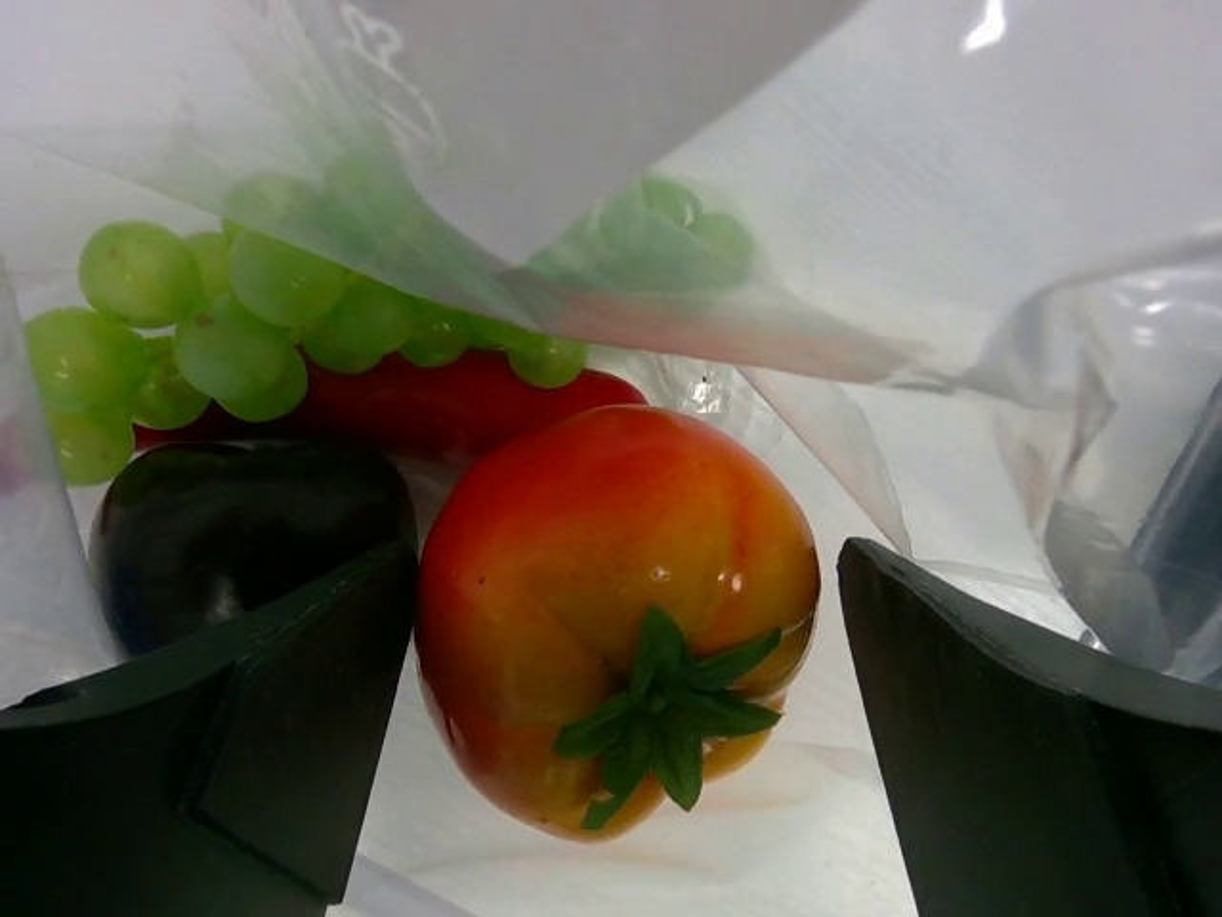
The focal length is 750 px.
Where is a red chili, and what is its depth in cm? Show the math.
Location: (447, 415)
Edge pixels: (136, 430), (642, 395)
Span in pixels = √((642 - 136)² + (430 - 395)²) = 507 px
Physical span ≈ 11.2 cm
Depth = focal length · physical span / span in pixels = 750 · 11.2 / 507 = 16.6 cm
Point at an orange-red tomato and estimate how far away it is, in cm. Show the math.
Location: (613, 514)
Edge pixels: (444, 734), (768, 473)
Span in pixels = √((768 - 444)² + (734 - 473)²) = 416 px
Physical span ≈ 7.3 cm
Depth = focal length · physical span / span in pixels = 750 · 7.3 / 416 = 13.2 cm
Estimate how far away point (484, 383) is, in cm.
16.8
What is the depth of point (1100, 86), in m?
0.245
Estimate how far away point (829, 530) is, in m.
0.226
